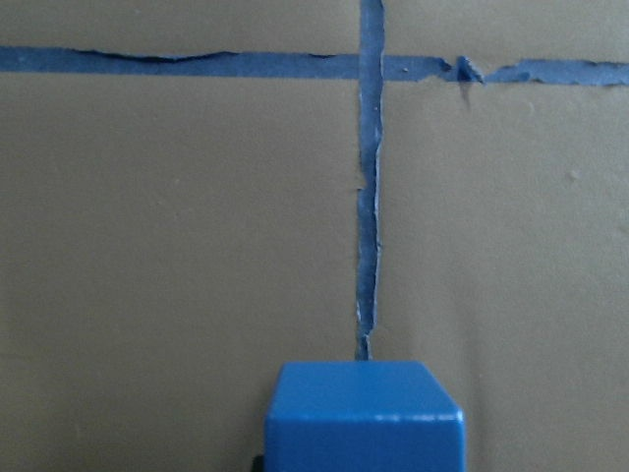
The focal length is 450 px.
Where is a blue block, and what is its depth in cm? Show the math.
Position in the image: (339, 417)
Opposite edges: (266, 416), (463, 416)
Apparent size = 463 − 266 = 197 px
Real size ≈ 5.1 cm
Distance from the camera = focal length × real size / apparent size = 450 × 5.1 / 197 = 11.6 cm
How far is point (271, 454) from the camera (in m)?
0.12
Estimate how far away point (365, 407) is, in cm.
12.3
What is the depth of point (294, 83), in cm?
17.8
